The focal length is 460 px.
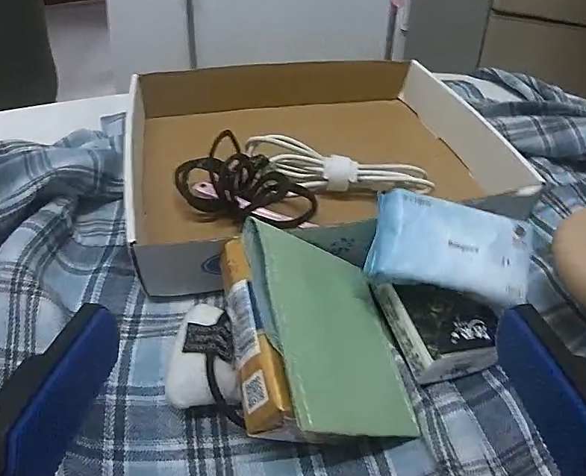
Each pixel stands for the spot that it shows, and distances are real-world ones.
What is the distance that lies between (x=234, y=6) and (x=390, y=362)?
4.273 feet

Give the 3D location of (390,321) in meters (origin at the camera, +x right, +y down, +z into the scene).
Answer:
(0.045, 0.040, 0.210)

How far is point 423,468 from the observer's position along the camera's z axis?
0.540 ft

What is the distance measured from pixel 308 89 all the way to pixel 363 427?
0.29m

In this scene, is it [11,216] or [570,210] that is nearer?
[11,216]

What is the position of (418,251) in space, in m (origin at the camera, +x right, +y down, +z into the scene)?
(0.055, 0.006, 0.197)

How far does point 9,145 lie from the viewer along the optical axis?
24.3 centimetres

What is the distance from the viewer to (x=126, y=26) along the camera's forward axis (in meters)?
1.21

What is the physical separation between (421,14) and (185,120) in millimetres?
1203

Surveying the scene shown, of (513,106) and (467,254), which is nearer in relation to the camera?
(467,254)

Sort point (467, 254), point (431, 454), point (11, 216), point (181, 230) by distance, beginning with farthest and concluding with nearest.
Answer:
1. point (181, 230)
2. point (11, 216)
3. point (467, 254)
4. point (431, 454)

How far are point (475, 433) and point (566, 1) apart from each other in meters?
1.14

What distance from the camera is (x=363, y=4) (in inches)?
51.51

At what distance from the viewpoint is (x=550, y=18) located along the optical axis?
35.98 inches

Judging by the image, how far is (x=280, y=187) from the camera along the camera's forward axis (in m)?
0.26

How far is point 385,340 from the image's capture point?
206 millimetres

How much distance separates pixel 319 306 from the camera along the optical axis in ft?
0.61

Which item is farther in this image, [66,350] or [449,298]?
[449,298]

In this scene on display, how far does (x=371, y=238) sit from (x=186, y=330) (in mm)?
104

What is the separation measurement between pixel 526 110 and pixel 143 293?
0.36 meters

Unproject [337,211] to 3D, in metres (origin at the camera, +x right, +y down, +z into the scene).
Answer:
(0.028, -0.016, 0.287)

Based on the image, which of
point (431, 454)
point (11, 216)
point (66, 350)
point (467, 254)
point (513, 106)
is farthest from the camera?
point (513, 106)

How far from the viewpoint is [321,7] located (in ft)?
4.25
